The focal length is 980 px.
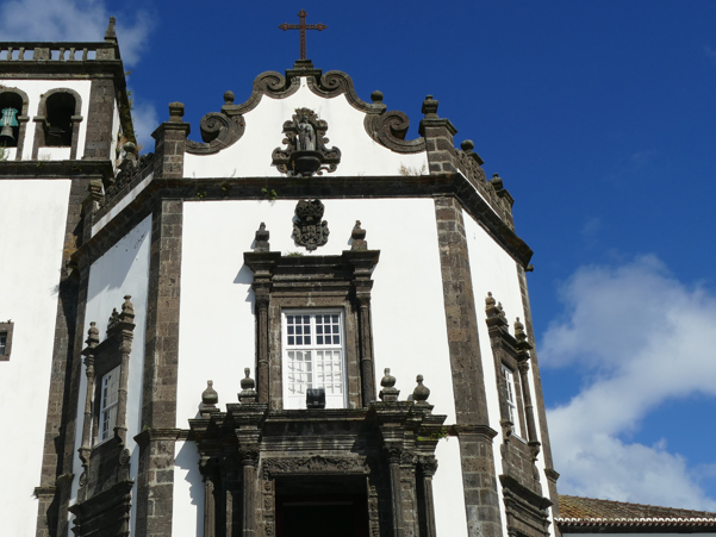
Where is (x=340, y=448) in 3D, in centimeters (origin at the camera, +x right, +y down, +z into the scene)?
(-31, 309, 1685)

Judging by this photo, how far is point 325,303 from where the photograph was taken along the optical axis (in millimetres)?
18450

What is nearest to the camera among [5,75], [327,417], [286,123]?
[327,417]

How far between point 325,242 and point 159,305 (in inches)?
135

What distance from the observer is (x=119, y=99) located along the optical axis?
26.5 m

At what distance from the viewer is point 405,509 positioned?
16342 millimetres

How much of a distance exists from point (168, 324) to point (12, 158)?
329 inches

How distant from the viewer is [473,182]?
68.8 feet

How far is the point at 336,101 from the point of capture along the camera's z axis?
20538mm

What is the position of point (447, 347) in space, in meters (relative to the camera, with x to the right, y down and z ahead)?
(1.63, 1.44, 18.22)

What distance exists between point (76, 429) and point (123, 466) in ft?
8.60

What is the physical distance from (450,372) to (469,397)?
0.59 meters

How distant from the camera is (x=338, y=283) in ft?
61.0

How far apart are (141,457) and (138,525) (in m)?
1.22

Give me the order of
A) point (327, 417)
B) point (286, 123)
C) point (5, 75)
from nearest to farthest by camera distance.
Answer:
point (327, 417), point (286, 123), point (5, 75)

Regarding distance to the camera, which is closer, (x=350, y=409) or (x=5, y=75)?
(x=350, y=409)

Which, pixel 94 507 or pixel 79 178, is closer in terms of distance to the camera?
pixel 94 507

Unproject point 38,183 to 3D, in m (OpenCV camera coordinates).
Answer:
(-7.75, -2.06, 23.29)

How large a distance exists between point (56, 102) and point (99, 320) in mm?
7766

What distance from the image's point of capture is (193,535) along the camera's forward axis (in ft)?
54.0

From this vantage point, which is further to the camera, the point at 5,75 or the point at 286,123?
the point at 5,75

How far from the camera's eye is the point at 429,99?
20594 millimetres

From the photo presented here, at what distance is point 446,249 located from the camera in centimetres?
1903
